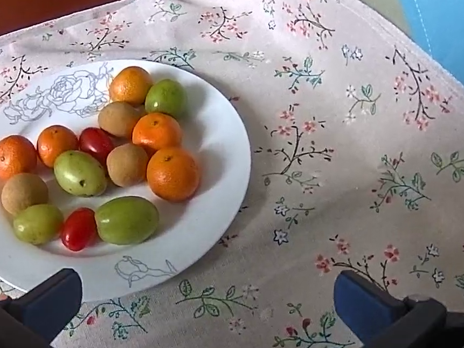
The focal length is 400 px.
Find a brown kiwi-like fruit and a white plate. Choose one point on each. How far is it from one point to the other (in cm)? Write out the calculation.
Brown kiwi-like fruit: pixel (126, 161), depth ≈ 24.7 cm
White plate: pixel (70, 97), depth ≈ 30.9 cm
Offset in the image plane ≈ 8.2 cm
Depth offset = 30.9 − 24.7 = 6.2 cm
Total distance = √(offset in the image plane² + depth offset²) = √(8.2² + 6.2²) = 10.3 cm
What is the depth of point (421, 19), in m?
0.20
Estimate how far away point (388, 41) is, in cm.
23.3
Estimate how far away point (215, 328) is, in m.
0.21
